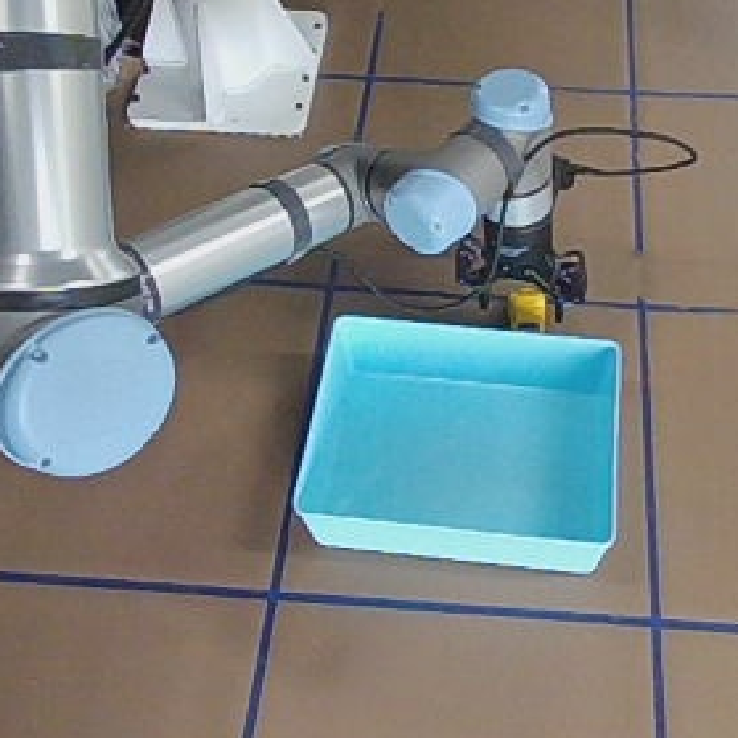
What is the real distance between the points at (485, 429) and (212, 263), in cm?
40.6
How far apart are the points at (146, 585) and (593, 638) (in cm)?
47.0
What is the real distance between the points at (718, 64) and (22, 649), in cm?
122.5
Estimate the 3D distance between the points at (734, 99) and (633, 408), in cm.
57.2
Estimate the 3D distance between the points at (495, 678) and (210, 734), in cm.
28.3
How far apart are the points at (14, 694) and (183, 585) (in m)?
0.186
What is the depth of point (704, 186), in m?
1.354
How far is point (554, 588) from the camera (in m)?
1.028
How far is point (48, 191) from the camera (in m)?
0.627
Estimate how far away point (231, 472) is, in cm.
110.4
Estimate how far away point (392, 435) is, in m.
1.128
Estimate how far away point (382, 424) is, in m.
1.133
